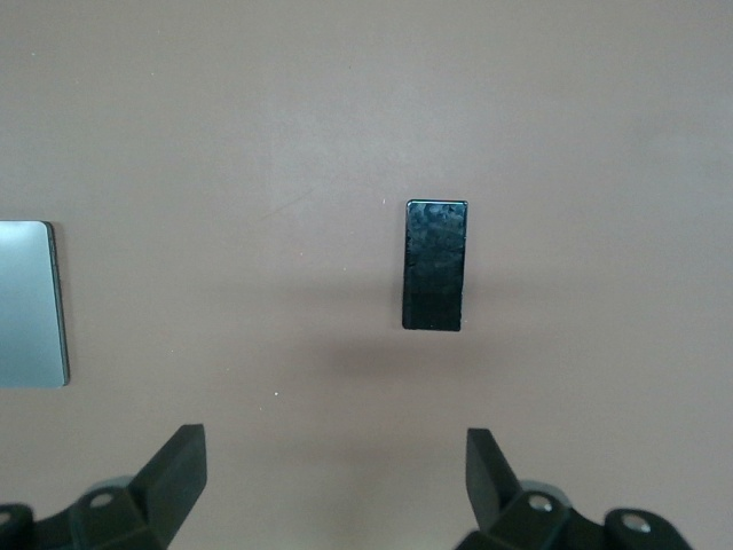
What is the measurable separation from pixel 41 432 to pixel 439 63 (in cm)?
68.5

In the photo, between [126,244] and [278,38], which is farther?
[126,244]

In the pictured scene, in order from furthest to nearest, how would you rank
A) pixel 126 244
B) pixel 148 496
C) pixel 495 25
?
pixel 126 244 → pixel 495 25 → pixel 148 496

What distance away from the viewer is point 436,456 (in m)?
0.57

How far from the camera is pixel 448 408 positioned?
1.851 ft

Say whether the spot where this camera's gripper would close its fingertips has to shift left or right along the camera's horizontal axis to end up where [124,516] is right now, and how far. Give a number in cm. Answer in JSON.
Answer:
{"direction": "left", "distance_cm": 4.7}

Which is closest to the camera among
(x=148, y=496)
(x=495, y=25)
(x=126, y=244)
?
(x=148, y=496)

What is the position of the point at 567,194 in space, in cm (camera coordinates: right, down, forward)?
(23.4, -9.8, 52.2)

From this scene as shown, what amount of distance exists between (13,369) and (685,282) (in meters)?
0.84

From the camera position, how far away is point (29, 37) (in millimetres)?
508

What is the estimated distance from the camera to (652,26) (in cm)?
49.3

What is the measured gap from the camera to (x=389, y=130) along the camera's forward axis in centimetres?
51.6

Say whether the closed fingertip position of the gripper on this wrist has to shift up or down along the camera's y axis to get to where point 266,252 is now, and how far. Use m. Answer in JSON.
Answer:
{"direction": "up", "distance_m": 0.089}

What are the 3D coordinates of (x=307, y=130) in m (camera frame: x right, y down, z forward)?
(-0.072, -0.172, 0.518)

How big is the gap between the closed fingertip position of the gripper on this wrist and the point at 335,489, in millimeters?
476

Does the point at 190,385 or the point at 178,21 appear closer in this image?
the point at 178,21

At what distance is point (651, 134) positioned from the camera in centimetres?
51.0

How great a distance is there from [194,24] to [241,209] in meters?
0.21

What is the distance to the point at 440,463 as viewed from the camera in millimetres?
575

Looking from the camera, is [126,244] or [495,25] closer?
[495,25]

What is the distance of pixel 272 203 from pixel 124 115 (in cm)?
20.2

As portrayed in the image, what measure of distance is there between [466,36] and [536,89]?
0.10 m

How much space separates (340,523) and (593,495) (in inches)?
13.24

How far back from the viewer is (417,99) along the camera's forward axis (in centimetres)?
51.0

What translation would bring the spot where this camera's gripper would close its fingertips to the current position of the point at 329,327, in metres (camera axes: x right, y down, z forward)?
(-0.039, 0.003, 0.388)

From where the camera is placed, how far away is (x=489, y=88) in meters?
0.51

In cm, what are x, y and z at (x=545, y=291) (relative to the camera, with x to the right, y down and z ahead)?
(21.5, 1.8, 54.0)
